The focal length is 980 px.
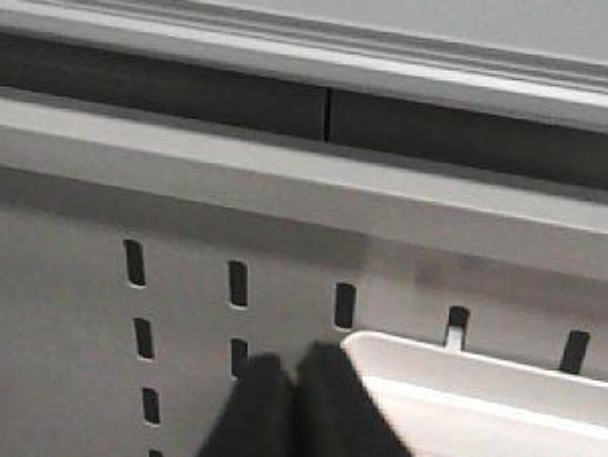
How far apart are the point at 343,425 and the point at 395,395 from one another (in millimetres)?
271

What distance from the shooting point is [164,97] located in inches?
12.31

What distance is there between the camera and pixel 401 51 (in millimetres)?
274

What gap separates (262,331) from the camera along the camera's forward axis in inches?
14.87

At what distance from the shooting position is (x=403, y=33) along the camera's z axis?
0.884 feet

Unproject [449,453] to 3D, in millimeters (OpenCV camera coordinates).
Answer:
(51, 78, 349)

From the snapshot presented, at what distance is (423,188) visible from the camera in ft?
1.003

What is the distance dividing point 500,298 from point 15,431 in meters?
0.246

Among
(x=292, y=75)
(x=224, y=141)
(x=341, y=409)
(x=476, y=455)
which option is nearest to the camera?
(x=341, y=409)

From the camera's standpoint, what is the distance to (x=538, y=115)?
27.3 cm

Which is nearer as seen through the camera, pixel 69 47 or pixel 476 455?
pixel 69 47

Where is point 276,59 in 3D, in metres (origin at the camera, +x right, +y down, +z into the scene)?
(-0.008, -0.049, 0.280)

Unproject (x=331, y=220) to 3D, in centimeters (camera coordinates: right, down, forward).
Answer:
(0.9, -0.3, 31.8)

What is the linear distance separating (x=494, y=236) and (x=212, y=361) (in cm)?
14.0

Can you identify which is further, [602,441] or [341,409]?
[602,441]

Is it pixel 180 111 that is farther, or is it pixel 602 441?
pixel 602 441

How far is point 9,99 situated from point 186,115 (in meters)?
0.061

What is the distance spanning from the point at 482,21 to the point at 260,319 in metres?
0.157

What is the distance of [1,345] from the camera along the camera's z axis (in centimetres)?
42.3

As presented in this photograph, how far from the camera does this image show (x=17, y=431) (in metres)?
0.464

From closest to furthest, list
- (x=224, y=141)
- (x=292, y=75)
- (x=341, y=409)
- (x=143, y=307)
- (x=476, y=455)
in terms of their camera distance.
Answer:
(x=341, y=409) < (x=292, y=75) < (x=224, y=141) < (x=476, y=455) < (x=143, y=307)

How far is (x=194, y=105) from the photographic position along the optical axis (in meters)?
0.312

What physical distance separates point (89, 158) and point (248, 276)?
2.93 inches
